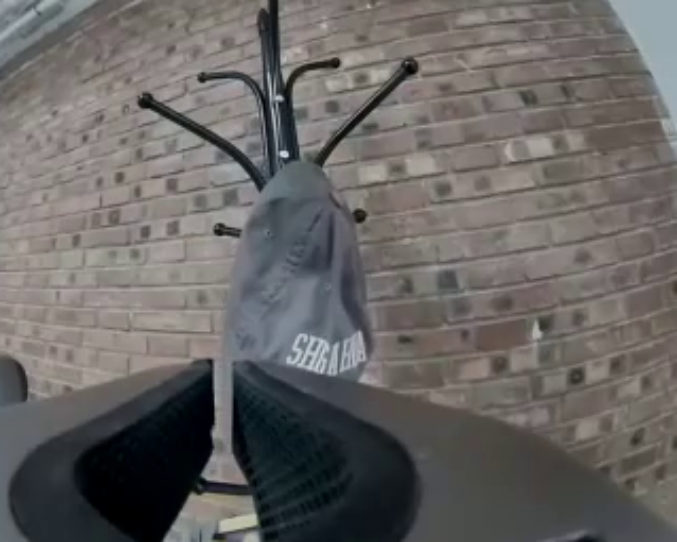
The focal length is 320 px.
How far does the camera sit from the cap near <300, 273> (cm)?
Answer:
25.1 cm
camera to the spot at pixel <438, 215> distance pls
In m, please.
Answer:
0.681 m
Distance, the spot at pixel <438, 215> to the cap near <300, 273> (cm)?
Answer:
50.1 cm
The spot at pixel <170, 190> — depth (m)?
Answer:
0.722 m
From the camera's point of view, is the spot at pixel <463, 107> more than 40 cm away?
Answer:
yep
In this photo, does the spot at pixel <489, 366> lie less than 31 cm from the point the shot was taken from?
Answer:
nope
